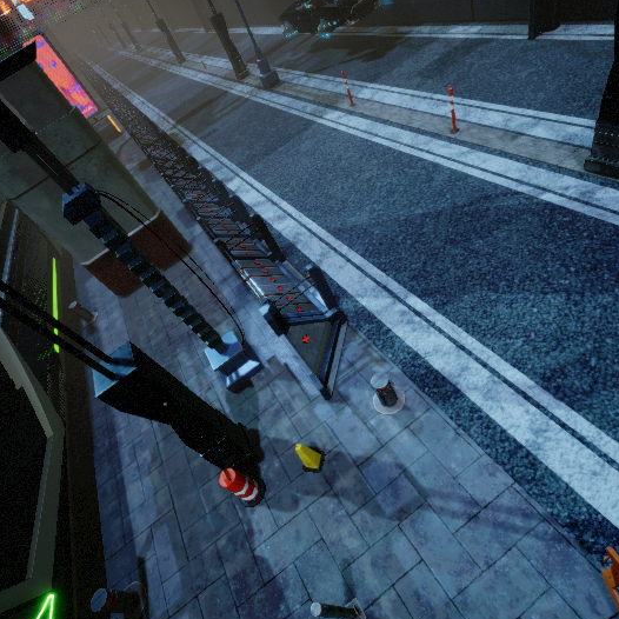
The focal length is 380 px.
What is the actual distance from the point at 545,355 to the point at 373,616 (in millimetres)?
3637

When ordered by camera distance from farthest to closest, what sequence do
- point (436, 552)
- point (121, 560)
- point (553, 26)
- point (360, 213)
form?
point (553, 26), point (360, 213), point (121, 560), point (436, 552)

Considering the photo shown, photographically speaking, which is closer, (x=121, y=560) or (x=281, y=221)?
(x=121, y=560)

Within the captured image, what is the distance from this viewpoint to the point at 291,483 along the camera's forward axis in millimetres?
4914

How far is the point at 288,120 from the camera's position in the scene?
1326 cm

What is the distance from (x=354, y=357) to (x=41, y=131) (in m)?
7.22

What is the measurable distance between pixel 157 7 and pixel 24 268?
156 ft

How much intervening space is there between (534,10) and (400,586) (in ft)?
42.3

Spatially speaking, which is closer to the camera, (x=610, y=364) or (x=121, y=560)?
(x=610, y=364)

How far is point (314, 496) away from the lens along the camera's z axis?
4677 millimetres

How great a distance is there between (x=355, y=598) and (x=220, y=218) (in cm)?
824

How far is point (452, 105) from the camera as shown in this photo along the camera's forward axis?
332 inches

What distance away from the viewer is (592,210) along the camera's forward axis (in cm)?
592

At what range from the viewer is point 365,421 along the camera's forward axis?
5.07 m

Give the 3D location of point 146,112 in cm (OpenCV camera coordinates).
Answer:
(-916, -1102, 2236)

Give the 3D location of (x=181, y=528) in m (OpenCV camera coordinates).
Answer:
(-1.77, 3.07, 5.09)

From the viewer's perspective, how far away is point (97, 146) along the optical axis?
798 cm

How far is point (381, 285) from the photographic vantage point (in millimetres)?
6626

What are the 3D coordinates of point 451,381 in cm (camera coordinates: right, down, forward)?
(192, 99, 497)

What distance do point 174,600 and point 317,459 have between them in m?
2.44

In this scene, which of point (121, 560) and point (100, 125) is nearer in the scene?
point (121, 560)

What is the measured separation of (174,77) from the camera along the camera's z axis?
25683 mm

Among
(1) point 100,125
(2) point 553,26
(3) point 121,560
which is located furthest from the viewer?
(1) point 100,125
